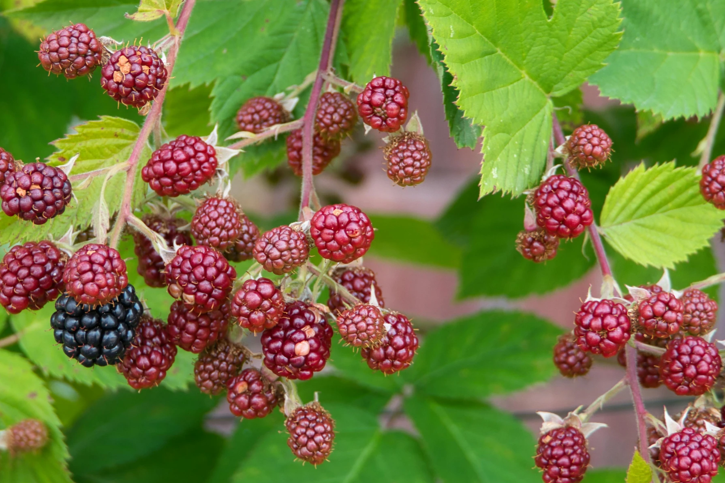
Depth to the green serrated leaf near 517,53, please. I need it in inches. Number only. 11.0
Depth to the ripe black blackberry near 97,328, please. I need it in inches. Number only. 9.9
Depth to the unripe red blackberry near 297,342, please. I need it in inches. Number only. 9.9
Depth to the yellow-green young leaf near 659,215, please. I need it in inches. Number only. 11.7
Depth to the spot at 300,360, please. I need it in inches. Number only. 9.9
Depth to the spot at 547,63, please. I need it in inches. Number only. 11.1
